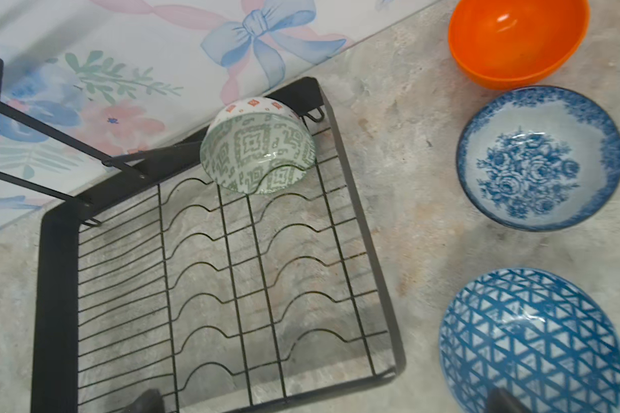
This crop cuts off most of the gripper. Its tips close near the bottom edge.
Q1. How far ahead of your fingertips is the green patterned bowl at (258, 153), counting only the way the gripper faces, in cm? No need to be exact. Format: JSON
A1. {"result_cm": 33}

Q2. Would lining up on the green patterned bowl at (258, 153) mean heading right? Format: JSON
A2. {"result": false}

